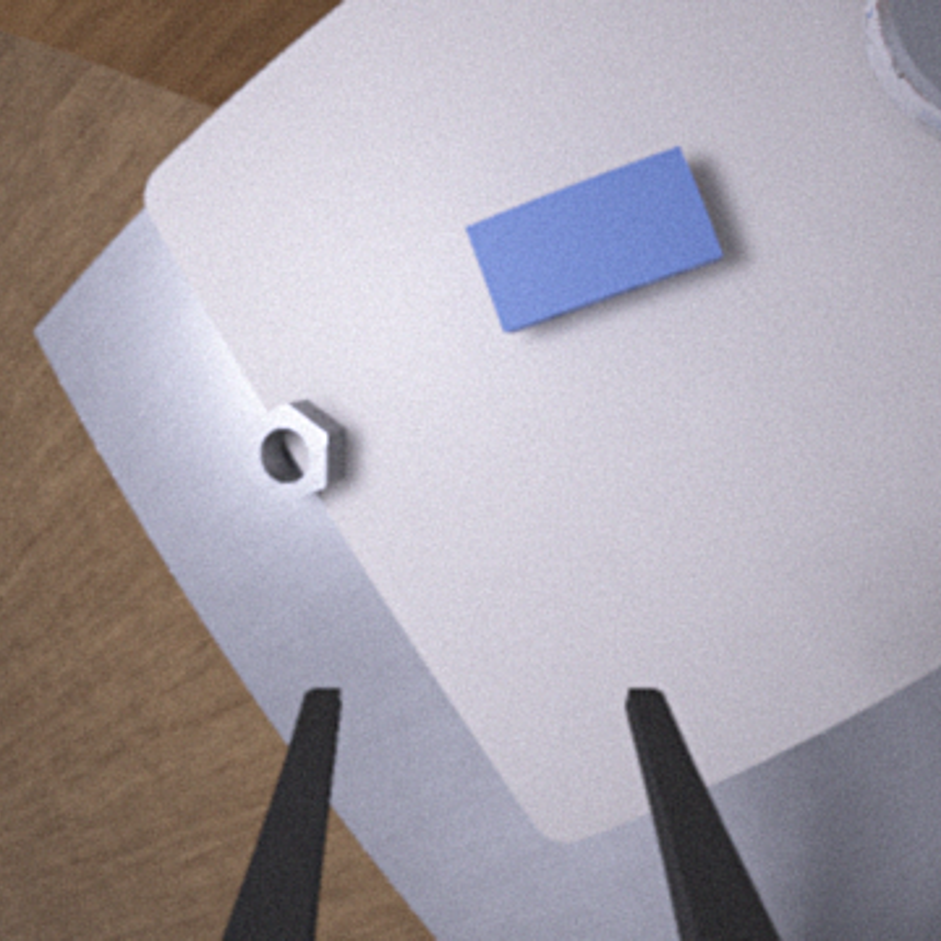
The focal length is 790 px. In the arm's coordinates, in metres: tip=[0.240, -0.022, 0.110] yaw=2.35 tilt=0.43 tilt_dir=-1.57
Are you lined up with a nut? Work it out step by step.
Nut: pixel (273, 458)
Spot straight below the gripper: (606, 475)
Offset right in the picture: about -0.144 m
Offset up in the picture: about -0.002 m
Picture right, in the arm's axes = (cos(yaw), sin(yaw)) = (cos(2.35), sin(2.35)) = (-0.703, 0.711)
Picture up, in the arm's axes = (-sin(yaw), cos(yaw)) = (-0.711, -0.703)
Move = offset right * picture right + offset up * picture up = -0.144 * (-0.703, 0.711) + (-0.002) * (-0.711, -0.703) = (0.103, -0.101) m
Goal = tip + move = (0.240, -0.022) + (0.103, -0.101) = (0.343, -0.123) m
Length of the move = sqrt(0.103^2 + (-0.101)^2) = 0.144 m
Lined up (within 0.02 m)? 0.144 >= 0.02, so no
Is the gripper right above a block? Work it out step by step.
Block: pixel (594, 241)
Spot straight below the gripper: (606, 475)
Offset right in the picture: about -0.005 m
Offset up in the picture: about 0.089 m
Picture right, in the arm's axes = (cos(yaw), sin(yaw)) = (cos(2.35), sin(2.35)) = (-0.703, 0.711)
Picture up, in the arm's axes = (-sin(yaw), cos(yaw)) = (-0.711, -0.703)
Move = offset right * picture right + offset up * picture up = -0.005 * (-0.703, 0.711) + 0.089 * (-0.711, -0.703) = (-0.060, -0.066) m
Goal = tip + move = (0.240, -0.022) + (-0.060, -0.066) = (0.180, -0.088) m
Length of the move = sqrt((-0.060)^2 + (-0.066)^2) = 0.089 m
Lined up (within 0.02 m)? 0.089 >= 0.02, so no
